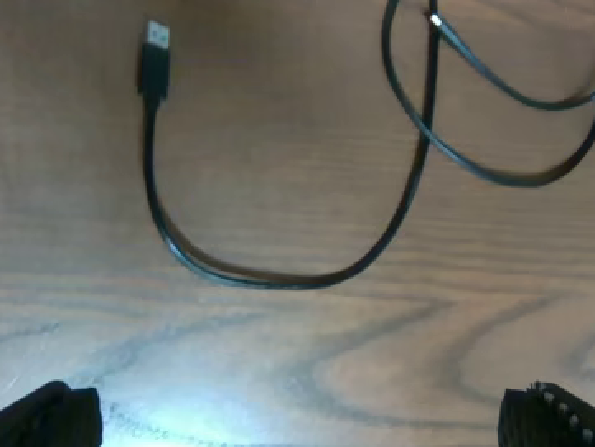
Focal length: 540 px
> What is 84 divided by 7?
84 divided by 7 is 12.
> For this image, determine the depth of the spot at (160, 355). Measure in centimetres. No need to be exact. Say it as you would aloud.
Twenty-eight centimetres
> The spot at (74, 136) closer than the spot at (450, 276)?
Yep
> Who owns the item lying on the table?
I can't tell from the photo who owns it.
> Looking at this photo, is the USB plug seen at (155, 61) or the spot at (544, 371) farther from where the picture was taken?
The spot at (544, 371)
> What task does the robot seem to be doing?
Possibly picking up or arranging a cable
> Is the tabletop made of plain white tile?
No, the tabletop is brown with a wood grain pattern.
